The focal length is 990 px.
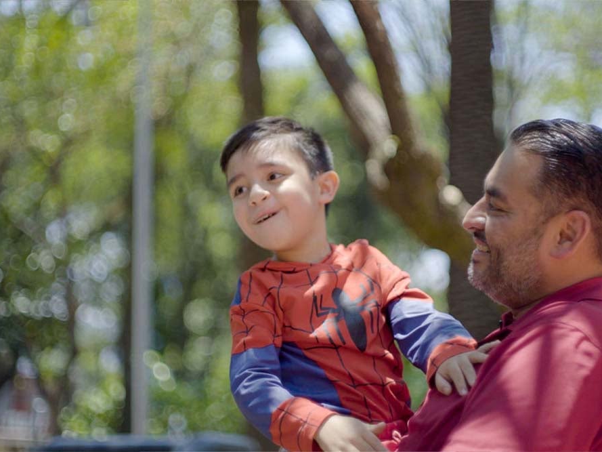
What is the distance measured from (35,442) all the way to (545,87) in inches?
467

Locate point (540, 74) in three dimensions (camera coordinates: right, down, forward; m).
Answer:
(3.83, -2.43, 15.89)

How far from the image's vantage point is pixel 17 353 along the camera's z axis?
52.5ft

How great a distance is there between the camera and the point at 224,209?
86.0 feet

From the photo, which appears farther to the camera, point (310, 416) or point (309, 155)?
point (309, 155)

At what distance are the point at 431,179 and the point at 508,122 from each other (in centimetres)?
1102

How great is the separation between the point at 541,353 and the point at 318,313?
804 mm

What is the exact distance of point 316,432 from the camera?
2182 millimetres

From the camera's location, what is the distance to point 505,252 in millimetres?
2165

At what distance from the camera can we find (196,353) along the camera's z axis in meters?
28.1

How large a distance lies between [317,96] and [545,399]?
23.8 meters

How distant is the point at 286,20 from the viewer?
1692 cm

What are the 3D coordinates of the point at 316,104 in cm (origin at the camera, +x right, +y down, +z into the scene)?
(40, -309, 2533)

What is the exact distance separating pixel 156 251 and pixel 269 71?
5782 millimetres

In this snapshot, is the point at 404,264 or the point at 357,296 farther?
the point at 404,264

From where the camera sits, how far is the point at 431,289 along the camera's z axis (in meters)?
22.7

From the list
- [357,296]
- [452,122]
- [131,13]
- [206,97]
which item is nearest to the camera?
[357,296]

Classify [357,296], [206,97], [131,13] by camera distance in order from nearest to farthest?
1. [357,296]
2. [131,13]
3. [206,97]

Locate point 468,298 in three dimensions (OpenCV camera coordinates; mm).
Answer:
(777, 337, 4619)

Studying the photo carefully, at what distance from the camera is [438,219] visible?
4771mm

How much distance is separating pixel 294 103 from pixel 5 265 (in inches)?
449

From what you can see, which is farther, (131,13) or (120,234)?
(120,234)

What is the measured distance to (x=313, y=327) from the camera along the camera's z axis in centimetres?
258
